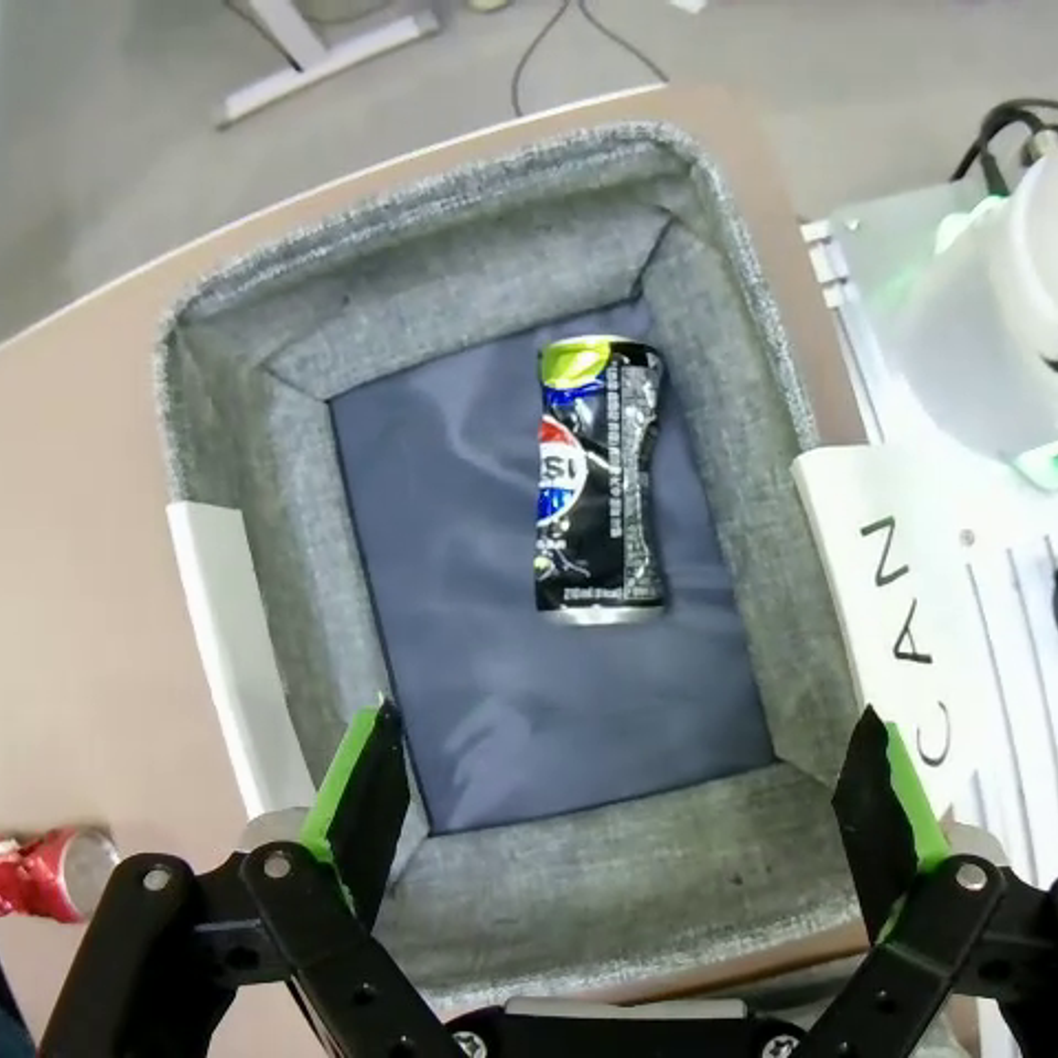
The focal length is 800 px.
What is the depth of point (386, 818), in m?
0.127
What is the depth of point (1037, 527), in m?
0.448
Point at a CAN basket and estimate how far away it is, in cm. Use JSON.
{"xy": [479, 331], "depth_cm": 35.1}
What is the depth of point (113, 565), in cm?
39.2
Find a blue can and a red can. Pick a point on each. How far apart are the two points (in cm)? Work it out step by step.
Blue can: pixel (598, 472), depth ~ 30.7 cm
Red can: pixel (34, 876), depth ~ 34.4 cm
Offset in the image plane ~ 37.0 cm
Depth offset = 34.4 - 30.7 = 3.7 cm
Total distance = sqrt(offset in the image plane**2 + depth offset**2) = sqrt(37.0**2 + 3.7**2) = 37.2 cm
